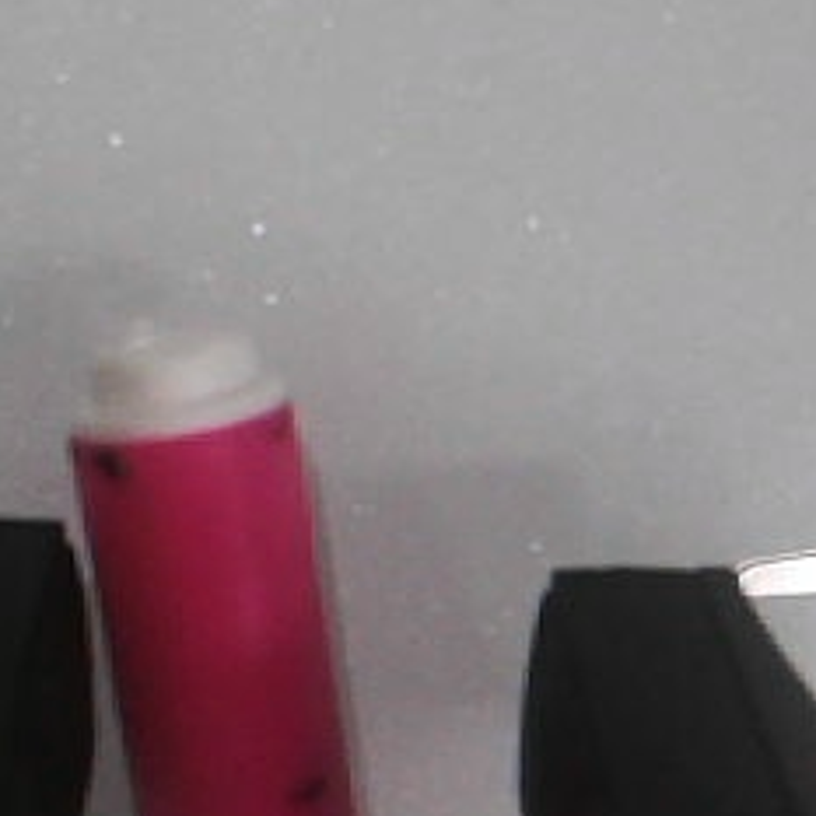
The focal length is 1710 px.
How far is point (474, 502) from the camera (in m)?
0.13
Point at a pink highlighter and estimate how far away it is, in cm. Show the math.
Location: (222, 751)
Edges: (135, 790), (352, 751)
Apparent span = √((352 - 135)² + (790 - 751)²) = 220 px
Actual span ≈ 1.4 cm
Distance from the camera = focal length × actual span / apparent span = 1710 × 1.4 / 220 = 10.9 cm
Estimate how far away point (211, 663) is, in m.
0.11
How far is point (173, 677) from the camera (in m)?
0.11
